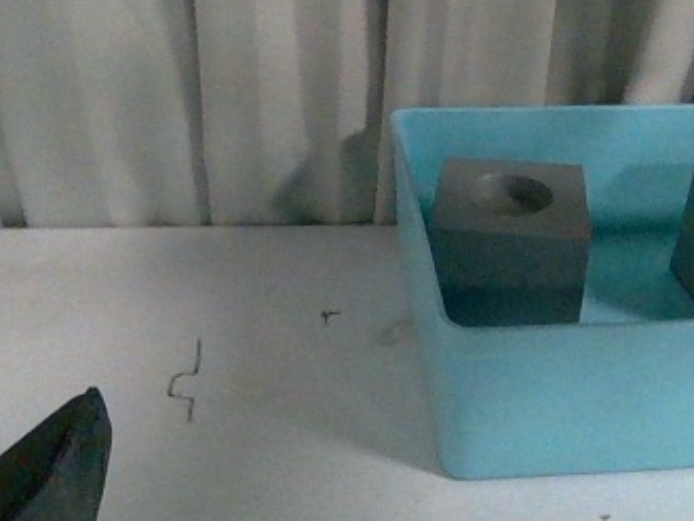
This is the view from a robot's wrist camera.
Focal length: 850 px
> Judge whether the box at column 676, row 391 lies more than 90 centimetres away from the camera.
no
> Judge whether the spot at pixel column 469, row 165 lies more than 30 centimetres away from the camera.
yes
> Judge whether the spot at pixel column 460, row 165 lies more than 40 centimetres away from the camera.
yes
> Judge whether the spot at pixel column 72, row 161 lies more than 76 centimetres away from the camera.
no
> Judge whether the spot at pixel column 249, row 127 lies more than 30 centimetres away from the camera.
yes
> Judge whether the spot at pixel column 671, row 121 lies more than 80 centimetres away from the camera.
no
